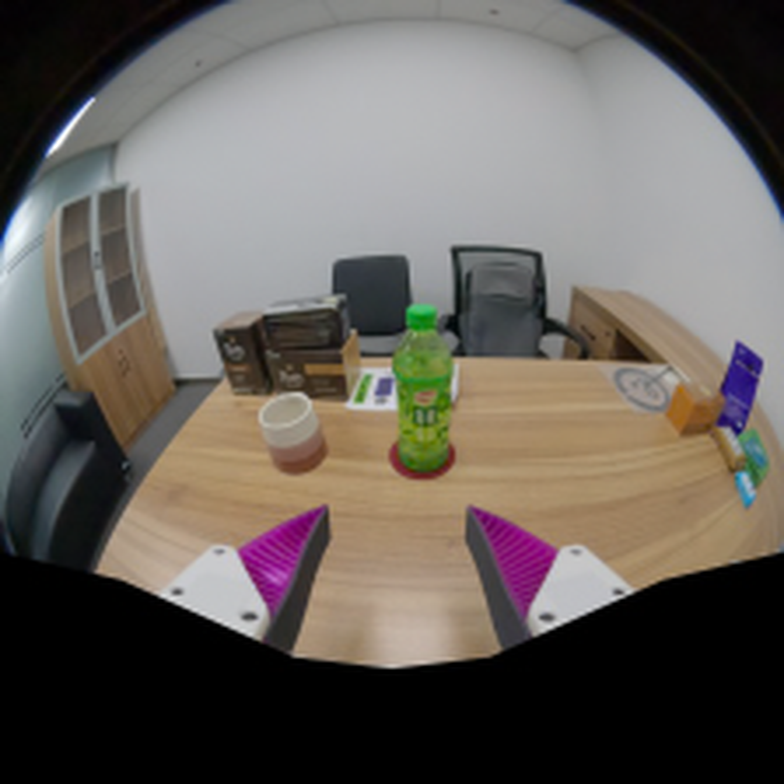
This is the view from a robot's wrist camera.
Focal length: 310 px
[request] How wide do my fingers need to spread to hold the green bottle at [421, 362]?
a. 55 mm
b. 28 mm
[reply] a.
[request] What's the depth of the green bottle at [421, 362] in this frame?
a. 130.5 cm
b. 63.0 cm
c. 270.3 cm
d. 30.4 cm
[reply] d.
